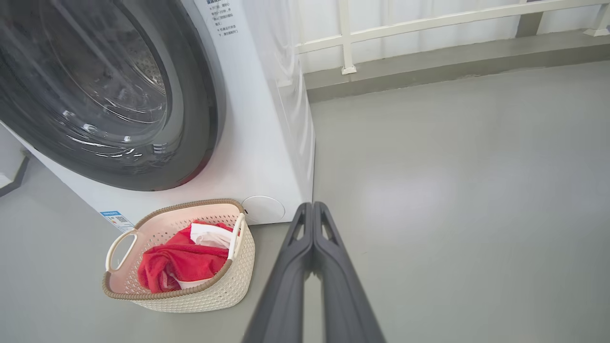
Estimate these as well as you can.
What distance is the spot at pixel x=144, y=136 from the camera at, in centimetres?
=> Around 49.5 cm.
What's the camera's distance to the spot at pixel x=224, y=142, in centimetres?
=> Around 47.3 cm.
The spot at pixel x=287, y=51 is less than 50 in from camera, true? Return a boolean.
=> True
